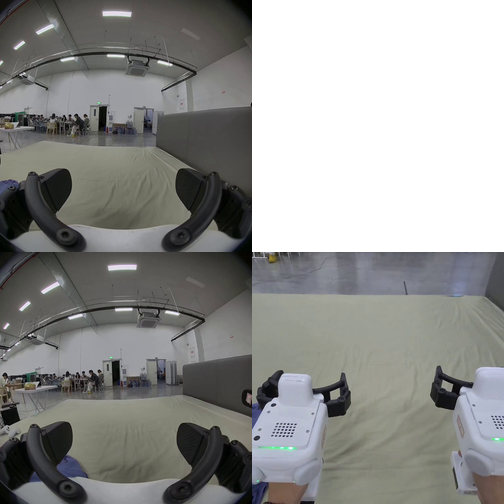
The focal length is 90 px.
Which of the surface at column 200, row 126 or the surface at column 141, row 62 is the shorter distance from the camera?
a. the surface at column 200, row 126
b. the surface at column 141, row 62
a. the surface at column 200, row 126

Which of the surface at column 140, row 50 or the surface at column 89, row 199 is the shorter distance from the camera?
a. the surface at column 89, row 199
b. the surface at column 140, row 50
a. the surface at column 89, row 199

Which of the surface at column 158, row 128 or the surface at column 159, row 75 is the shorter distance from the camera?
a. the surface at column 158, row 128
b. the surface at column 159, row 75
a. the surface at column 158, row 128

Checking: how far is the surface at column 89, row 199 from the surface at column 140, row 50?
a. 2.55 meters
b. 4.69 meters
b. 4.69 meters

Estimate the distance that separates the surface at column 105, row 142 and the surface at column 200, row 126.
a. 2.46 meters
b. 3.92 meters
b. 3.92 meters

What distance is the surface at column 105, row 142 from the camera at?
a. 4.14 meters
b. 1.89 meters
a. 4.14 meters

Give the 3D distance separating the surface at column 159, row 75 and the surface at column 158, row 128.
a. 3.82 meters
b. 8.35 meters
b. 8.35 meters

